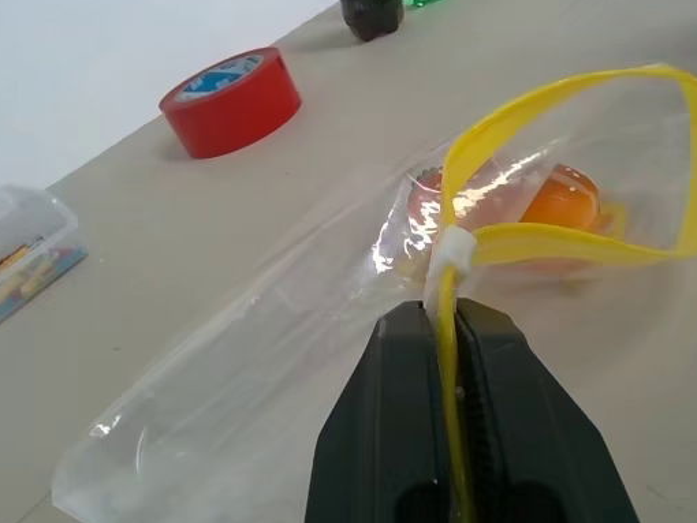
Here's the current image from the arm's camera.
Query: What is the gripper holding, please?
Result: The yellow zip edge of a clear plastic bag.
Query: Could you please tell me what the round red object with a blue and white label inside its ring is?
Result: It is a roll of red tape.
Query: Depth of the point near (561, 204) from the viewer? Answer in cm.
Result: 18.2 centimetres
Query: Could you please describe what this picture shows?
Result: A black gripper holds the yellow zip edge of a clear plastic bag with an orange item visible in or through it, on a pale surface with a roll of red tape and a clear plastic container nearby.
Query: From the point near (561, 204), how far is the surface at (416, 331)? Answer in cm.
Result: 12.5 centimetres
